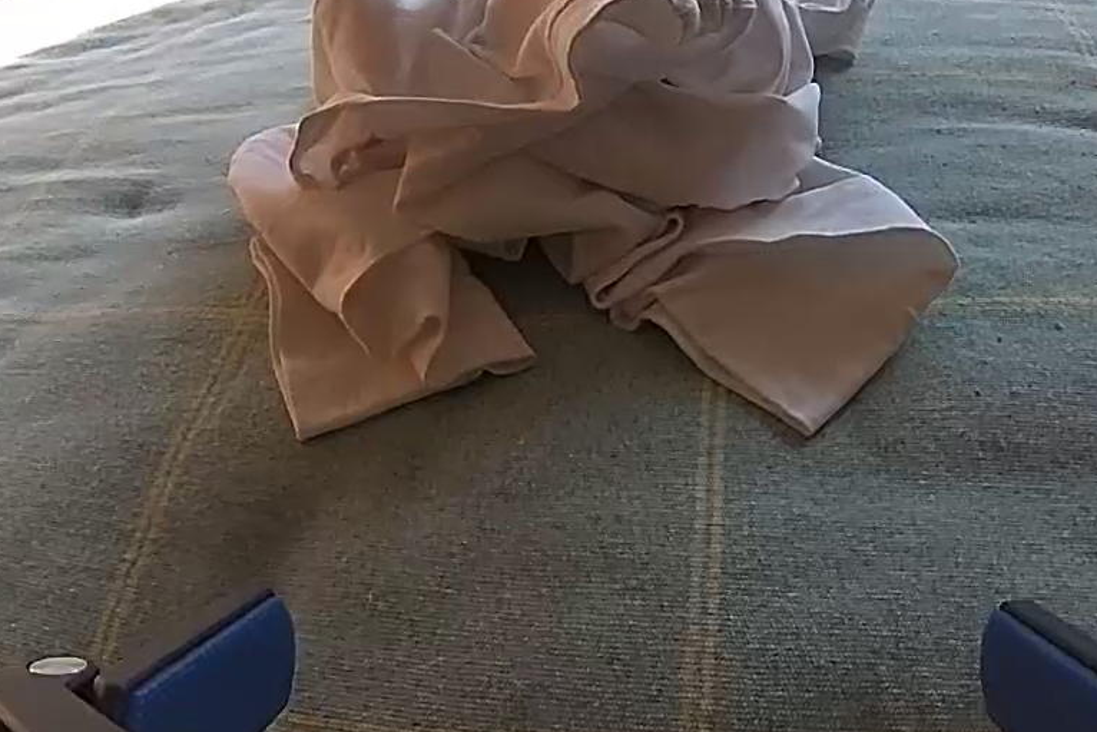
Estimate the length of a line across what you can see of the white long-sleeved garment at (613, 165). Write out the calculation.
Real size ≈ 21.2 cm
Endpoints: (231, 169), (831, 164)
Size in pixels = √((831 − 231)² + (169 − 164)²) = 600 px
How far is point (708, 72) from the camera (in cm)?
31.3
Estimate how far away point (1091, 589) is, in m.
0.246
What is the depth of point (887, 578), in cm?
25.2
